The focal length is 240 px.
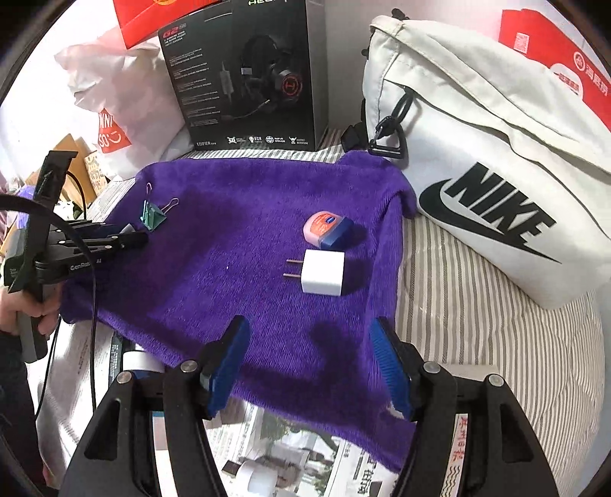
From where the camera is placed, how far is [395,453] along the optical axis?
0.297 feet

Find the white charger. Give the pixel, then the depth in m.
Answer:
[323, 272], 0.159 m

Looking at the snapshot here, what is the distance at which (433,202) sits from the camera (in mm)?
185

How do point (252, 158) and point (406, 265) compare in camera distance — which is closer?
point (406, 265)

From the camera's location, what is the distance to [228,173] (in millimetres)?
243

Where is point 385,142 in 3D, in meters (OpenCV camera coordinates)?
(0.065, -0.102, 0.178)

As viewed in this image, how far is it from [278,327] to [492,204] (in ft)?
0.625

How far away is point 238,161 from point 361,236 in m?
0.156

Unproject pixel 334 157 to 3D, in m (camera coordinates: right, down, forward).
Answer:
(0.032, -0.136, 0.291)

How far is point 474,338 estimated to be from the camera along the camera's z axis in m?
0.149

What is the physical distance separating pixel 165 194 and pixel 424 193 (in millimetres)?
307

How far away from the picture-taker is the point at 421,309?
0.170 meters

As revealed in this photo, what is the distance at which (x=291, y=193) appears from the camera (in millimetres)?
235

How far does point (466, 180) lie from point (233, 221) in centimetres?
21.6

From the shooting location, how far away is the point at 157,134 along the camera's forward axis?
0.891ft

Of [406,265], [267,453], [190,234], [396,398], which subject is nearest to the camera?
[396,398]

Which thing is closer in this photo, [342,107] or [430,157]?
[430,157]

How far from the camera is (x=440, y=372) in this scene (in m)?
0.068
